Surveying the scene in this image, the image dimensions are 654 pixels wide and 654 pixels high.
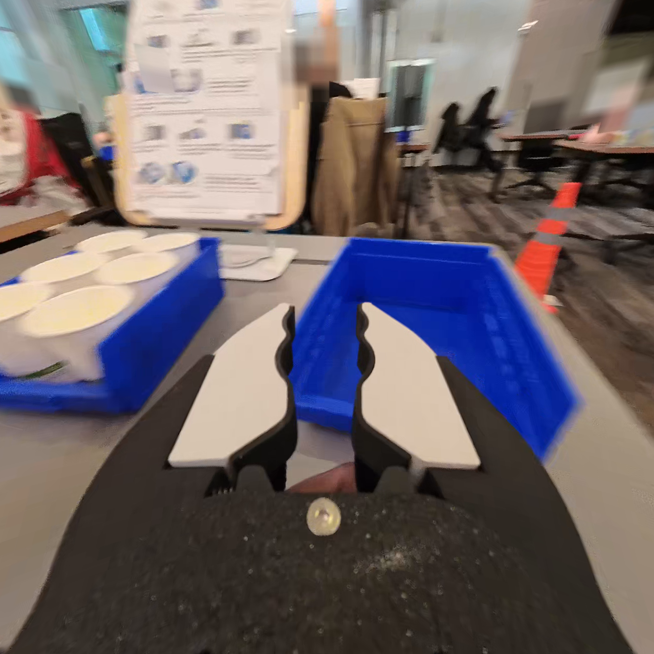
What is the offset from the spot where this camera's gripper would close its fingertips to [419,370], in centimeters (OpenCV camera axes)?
(3.0, 2.3, -5.6)

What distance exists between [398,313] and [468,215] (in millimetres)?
3483

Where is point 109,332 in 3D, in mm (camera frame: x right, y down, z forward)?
(-211, 5, 267)

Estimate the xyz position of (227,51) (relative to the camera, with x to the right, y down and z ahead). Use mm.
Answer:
(-162, -447, 445)

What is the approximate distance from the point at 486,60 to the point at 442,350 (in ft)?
21.991

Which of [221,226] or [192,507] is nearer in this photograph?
[192,507]

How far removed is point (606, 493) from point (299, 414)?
0.266m

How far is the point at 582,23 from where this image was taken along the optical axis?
4220mm

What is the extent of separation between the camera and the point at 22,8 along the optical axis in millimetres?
3949

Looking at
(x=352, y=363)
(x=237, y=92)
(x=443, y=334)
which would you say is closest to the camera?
(x=352, y=363)

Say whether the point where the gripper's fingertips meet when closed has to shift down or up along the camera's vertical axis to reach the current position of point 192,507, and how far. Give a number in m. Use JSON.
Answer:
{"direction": "down", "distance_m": 0.043}

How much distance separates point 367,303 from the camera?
0.125 metres

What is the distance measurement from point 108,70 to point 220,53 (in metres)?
7.118

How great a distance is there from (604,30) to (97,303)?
24.494 ft

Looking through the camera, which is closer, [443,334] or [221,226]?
[443,334]

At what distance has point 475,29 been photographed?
4.466 meters

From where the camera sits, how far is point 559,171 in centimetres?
465.3

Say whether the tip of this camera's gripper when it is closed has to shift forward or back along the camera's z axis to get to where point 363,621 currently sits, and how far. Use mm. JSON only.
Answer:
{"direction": "back", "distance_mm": 105}

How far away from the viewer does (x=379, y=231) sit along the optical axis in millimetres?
2635

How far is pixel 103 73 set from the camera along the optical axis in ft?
15.869

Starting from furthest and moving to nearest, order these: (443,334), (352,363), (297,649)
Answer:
(443,334)
(352,363)
(297,649)

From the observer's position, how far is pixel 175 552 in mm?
45

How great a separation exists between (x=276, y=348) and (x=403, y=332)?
48 mm

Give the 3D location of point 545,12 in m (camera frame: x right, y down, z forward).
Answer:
(3.380, -4.873, 4.251)

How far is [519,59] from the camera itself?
456.1 cm

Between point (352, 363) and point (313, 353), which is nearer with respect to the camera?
point (313, 353)

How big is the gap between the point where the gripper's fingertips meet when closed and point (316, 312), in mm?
163
